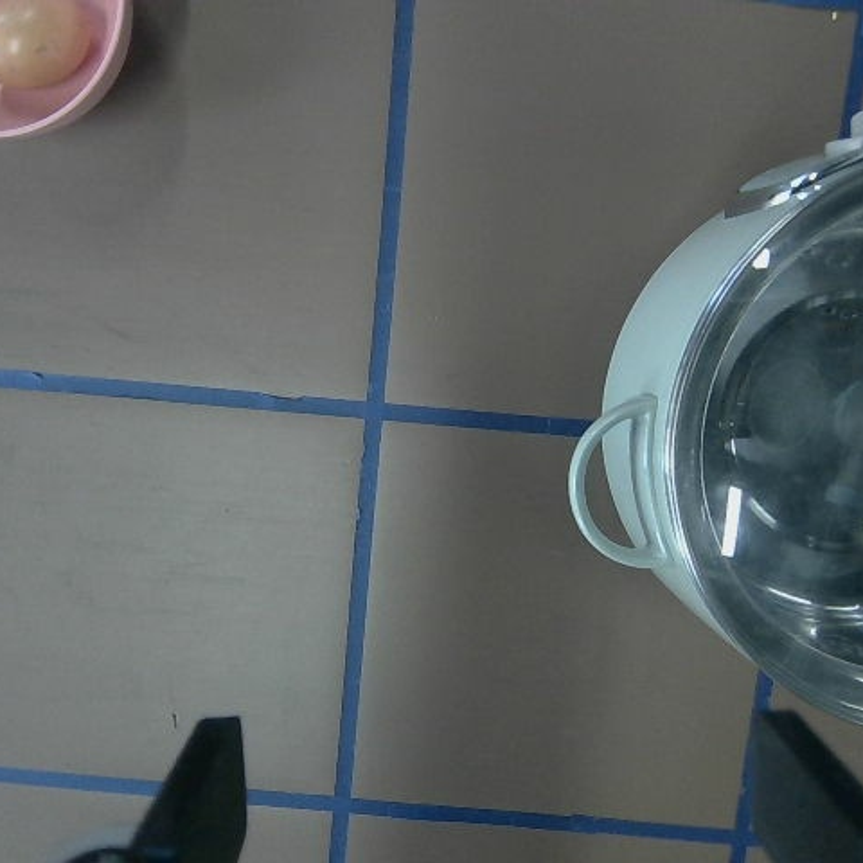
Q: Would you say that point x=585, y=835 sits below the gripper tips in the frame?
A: yes
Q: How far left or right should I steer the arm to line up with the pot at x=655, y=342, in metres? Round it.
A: 0.09 metres to the right
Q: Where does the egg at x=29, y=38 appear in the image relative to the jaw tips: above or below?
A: above
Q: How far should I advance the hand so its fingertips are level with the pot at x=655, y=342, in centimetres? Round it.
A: roughly 21 centimetres
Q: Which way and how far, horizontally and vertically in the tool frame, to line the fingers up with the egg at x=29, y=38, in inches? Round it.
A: 8 inches to the left, then 9 inches up
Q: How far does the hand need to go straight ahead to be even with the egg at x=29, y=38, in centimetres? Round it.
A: roughly 28 centimetres
